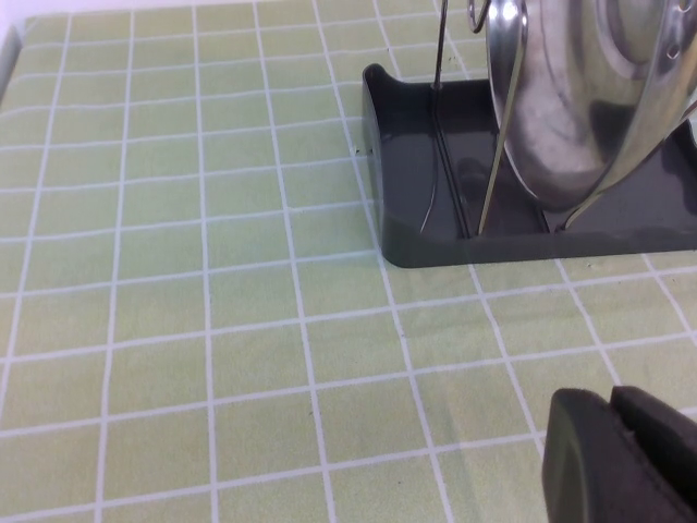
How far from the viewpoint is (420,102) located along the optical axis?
1.578ft

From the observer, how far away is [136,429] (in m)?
0.320

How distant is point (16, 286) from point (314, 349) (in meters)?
0.180

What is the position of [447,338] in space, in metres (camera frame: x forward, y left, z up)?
(0.352, -0.053, -0.040)

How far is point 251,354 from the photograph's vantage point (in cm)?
34.7

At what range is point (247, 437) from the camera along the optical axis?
1.036 feet

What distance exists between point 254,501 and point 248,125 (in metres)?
0.279

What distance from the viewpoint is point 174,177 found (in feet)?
1.450

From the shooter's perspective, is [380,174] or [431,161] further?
[431,161]

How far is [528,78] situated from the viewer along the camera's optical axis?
0.329m

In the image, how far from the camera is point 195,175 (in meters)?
0.443

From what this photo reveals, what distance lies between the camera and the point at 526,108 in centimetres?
34.0

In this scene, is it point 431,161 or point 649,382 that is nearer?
point 649,382

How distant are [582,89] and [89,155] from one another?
32.6 centimetres

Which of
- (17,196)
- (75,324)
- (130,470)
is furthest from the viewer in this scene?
(17,196)

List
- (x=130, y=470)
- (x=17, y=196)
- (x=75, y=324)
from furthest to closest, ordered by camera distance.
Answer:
(x=17, y=196), (x=75, y=324), (x=130, y=470)

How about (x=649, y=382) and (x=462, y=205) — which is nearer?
(x=649, y=382)

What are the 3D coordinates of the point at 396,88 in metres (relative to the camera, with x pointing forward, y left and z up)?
(0.472, -0.034, 0.126)

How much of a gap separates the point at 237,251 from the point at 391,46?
0.253m

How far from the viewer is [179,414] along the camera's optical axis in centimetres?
32.5

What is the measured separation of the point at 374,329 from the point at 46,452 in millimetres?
172

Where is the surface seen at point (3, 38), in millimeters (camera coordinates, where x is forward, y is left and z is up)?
(562, 296, 193)
